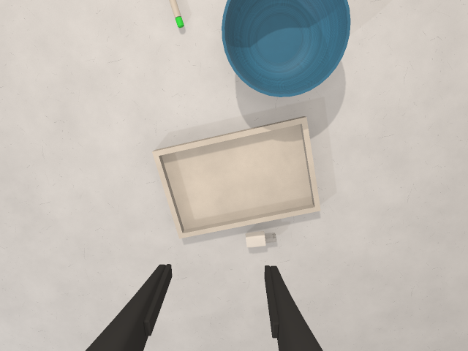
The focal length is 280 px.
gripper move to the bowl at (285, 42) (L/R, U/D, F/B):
2.5 inches right, 5.4 inches up, 9.4 inches forward
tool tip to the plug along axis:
8.8 inches
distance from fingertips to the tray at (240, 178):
9.4 inches
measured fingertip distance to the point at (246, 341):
15.3 inches
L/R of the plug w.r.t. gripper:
Right
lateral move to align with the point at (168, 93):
3.1 inches left
